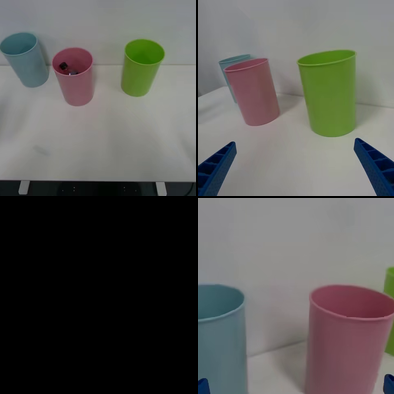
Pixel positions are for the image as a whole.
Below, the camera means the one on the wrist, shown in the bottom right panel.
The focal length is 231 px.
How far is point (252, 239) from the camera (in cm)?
49.9
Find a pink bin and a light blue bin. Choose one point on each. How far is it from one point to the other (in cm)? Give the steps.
Pink bin: at (349, 349), depth ≈ 38.6 cm
Light blue bin: at (200, 352), depth ≈ 35.4 cm
Difference in the image plane ≈ 23.6 cm
Depth difference = 38.6 - 35.4 = 3.2 cm
Straight-line distance = √(difference in the image plane² + depth difference²) = √(23.6² + 3.2²) = 23.8 cm
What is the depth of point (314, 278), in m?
0.626
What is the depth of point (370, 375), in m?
0.432
